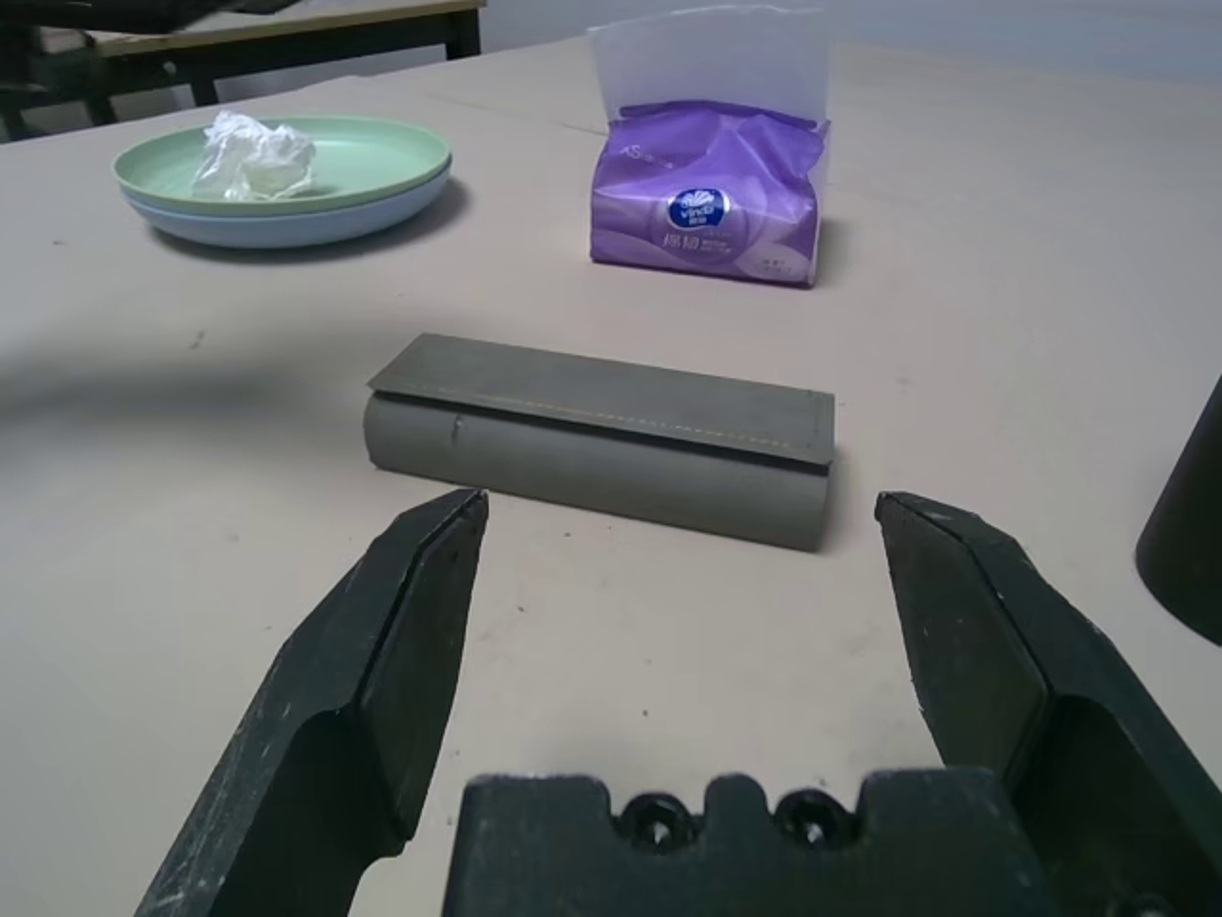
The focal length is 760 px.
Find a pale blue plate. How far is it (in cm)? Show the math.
Pixel: (294, 230)
Edge pixels: (156, 226), (428, 203)
Apparent size = sqrt((428 - 156)^2 + (226 - 203)^2) = 273 px
Actual size: about 14.1 cm
Distance = focal length * actual size / apparent size = 760 * 14.1 / 273 = 39.3 cm
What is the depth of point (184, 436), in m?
0.265
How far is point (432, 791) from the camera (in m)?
0.162
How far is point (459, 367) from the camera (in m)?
0.254
